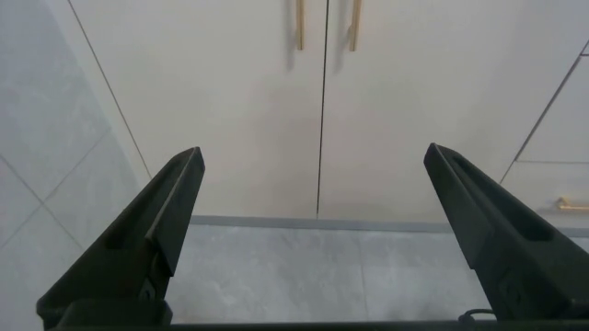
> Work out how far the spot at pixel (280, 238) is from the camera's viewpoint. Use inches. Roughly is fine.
The camera is 34 in from the spot at pixel (280, 238).
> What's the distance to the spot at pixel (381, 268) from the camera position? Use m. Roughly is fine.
It's 0.79 m away.
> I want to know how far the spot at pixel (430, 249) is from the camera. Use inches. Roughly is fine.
Close to 32 in.
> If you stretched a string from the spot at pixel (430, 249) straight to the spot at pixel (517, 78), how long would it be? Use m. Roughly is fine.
My estimate is 0.50 m.
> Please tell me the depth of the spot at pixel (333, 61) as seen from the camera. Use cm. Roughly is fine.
Roughly 49 cm.
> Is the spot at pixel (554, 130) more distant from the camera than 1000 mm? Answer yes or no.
No
